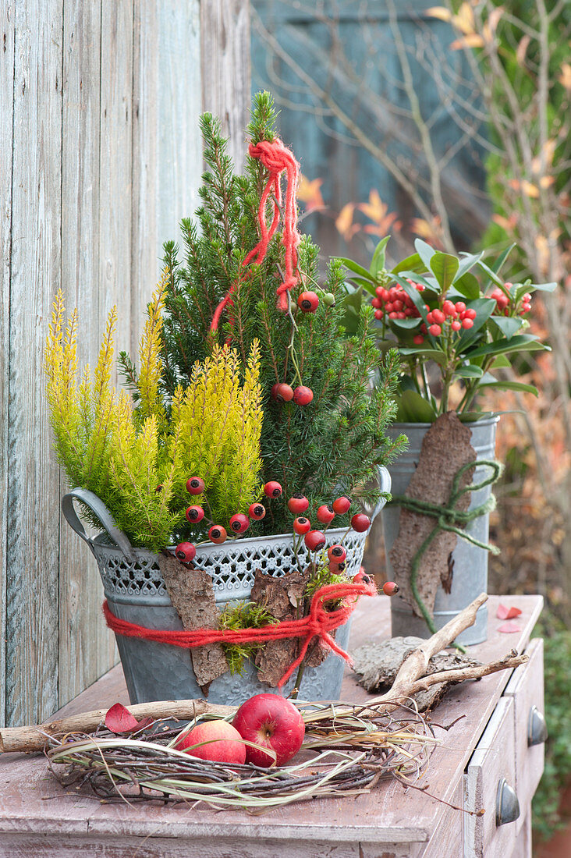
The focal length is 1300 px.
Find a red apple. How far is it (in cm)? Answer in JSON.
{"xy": [270, 728], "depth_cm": 116.2}
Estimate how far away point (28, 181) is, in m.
1.364
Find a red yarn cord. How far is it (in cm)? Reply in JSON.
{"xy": [265, 632], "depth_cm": 126.7}
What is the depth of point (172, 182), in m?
1.828
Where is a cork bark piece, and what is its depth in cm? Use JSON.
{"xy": [437, 491], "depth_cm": 158.8}
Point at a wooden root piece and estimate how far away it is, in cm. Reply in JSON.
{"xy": [434, 646], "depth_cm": 141.4}
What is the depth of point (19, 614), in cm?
135.5
